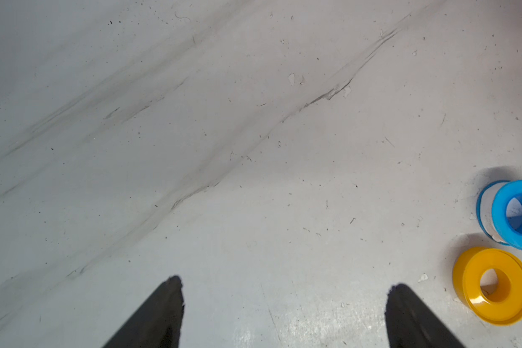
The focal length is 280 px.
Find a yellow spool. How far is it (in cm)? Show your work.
Position in the image: (501, 308)
Edge pixels: (470, 308), (517, 258)
Span in pixels = sqrt((517 - 470)^2 + (308 - 258)^2) = 69 px
Real span: about 5.6 cm
Distance = focal length * real span / span in pixels = 280 * 5.6 / 69 = 22.7 cm
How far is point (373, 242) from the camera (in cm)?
25.7
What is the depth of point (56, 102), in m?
0.28
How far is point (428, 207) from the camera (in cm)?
26.0
